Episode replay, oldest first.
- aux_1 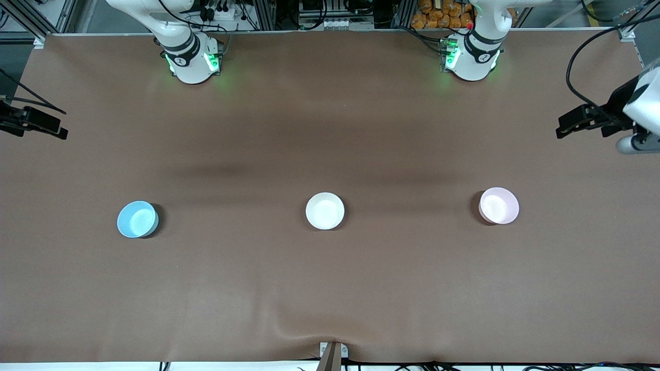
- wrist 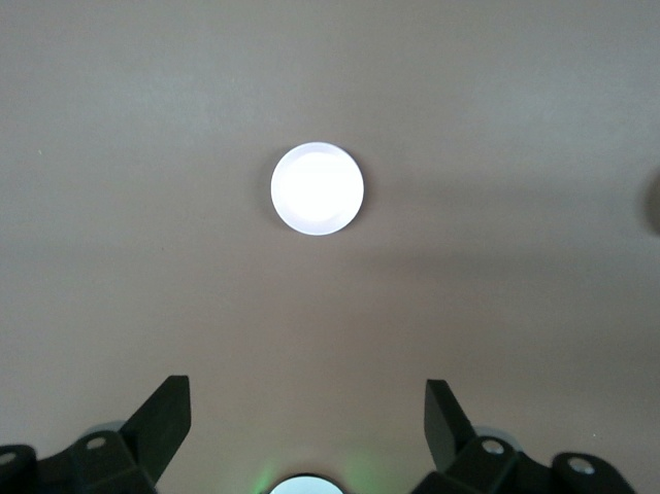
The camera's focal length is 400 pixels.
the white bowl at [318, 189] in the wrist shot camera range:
56 cm
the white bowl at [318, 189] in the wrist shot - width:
13 cm
